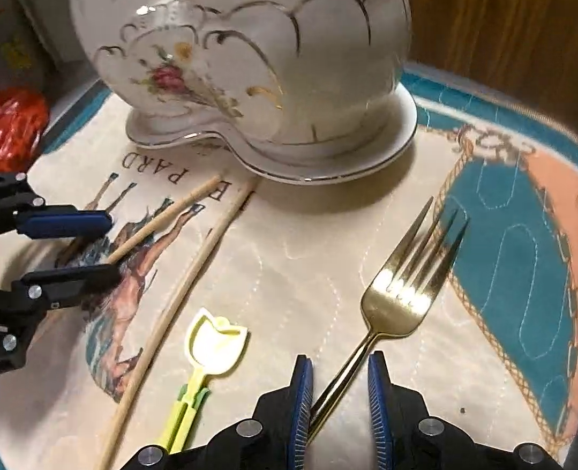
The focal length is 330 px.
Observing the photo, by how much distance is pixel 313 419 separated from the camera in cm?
11.0

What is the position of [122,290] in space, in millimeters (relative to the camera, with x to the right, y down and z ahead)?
(-88, 25, 156)

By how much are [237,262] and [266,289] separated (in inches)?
0.81

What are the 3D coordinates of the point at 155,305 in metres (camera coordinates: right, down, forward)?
(-0.066, 0.032, 0.149)

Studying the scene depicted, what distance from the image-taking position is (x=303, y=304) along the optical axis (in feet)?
0.446

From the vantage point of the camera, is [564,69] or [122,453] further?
[564,69]

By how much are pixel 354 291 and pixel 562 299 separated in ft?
0.326

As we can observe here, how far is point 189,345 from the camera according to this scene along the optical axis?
134 mm

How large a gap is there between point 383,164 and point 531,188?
3.44 inches

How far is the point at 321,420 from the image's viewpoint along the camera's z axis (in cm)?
10.9

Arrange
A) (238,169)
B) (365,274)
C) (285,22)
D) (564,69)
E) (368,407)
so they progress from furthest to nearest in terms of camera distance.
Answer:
(564,69) > (238,169) > (365,274) > (368,407) > (285,22)

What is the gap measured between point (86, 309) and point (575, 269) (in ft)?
0.840

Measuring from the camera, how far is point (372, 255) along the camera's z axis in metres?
0.142

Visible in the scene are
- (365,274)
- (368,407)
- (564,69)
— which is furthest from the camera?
(564,69)

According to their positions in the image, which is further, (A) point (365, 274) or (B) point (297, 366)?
(A) point (365, 274)

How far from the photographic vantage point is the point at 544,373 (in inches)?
3.83

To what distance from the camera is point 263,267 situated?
0.488ft

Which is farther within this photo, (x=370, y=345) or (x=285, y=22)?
(x=370, y=345)

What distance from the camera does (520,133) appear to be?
0.164m

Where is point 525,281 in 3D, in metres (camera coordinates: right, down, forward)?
(0.105, 0.018, 0.119)

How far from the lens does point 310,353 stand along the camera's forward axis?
0.124 metres

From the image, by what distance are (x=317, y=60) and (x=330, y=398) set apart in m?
0.121

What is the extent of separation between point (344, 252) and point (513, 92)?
1001 millimetres
